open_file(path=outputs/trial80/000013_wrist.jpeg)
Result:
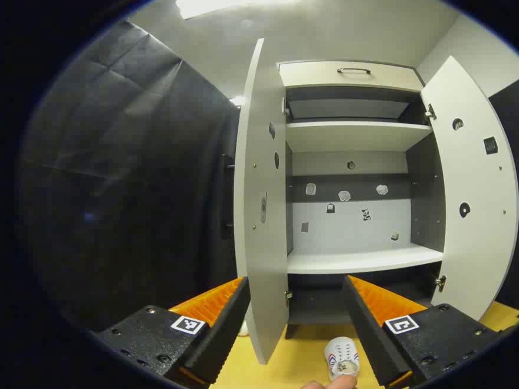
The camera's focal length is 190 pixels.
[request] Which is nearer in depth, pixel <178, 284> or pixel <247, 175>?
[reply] pixel <247, 175>
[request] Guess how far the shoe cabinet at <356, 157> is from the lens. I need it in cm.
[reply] 63.6
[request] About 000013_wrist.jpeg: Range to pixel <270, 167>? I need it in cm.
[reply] 33.6
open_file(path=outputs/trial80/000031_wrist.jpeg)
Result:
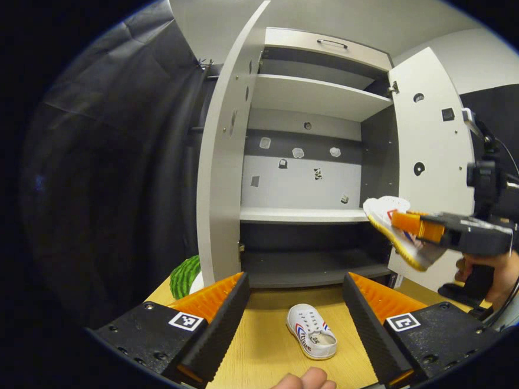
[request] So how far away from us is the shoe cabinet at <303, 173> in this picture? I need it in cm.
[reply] 68.6
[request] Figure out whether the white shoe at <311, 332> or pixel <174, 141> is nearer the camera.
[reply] white shoe at <311, 332>
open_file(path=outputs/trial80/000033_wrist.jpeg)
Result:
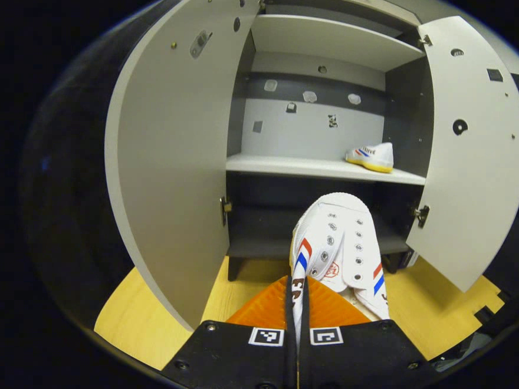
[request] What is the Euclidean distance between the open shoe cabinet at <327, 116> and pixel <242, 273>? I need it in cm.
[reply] 58.2
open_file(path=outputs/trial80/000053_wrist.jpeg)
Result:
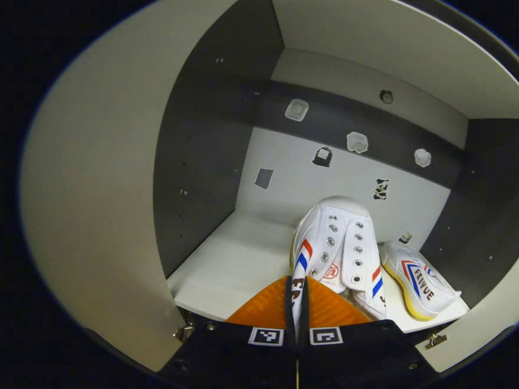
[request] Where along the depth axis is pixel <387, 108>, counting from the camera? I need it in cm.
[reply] 25.3
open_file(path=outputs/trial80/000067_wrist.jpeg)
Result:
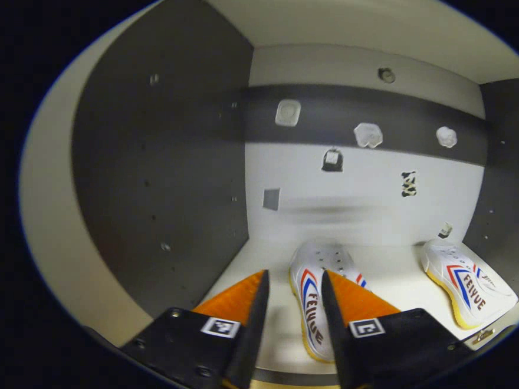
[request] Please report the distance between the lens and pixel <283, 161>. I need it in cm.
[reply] 27.2
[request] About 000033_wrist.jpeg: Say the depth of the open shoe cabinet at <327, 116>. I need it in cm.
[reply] 51.6
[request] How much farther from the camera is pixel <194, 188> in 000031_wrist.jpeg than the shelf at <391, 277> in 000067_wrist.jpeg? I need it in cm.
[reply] 77.1
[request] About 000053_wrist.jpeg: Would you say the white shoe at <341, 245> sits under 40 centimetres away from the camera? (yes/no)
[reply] Yes
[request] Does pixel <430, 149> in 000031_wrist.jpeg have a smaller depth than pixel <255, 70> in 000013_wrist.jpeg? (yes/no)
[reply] No
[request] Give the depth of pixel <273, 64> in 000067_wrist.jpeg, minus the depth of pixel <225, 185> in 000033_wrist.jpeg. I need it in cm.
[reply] -11.4
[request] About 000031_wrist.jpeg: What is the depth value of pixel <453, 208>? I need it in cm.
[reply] 22.6
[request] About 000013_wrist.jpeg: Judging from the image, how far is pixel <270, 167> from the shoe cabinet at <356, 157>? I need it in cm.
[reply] 47.1
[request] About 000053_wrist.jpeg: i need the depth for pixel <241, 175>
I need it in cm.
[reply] 36.0
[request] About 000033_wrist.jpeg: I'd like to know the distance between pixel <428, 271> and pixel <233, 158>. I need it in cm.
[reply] 68.6
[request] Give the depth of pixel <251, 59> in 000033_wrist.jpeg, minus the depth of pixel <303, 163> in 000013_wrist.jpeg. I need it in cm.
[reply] -25.5
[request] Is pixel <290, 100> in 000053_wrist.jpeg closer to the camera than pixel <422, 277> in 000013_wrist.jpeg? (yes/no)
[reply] Yes
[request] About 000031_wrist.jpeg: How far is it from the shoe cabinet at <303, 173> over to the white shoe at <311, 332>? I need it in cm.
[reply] 58.5
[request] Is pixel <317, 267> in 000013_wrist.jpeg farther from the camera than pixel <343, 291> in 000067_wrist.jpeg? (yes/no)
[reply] Yes
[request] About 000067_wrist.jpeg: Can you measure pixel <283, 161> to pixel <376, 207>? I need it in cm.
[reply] 17.0
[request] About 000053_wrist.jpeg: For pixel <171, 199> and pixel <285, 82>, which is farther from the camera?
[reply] pixel <285, 82>
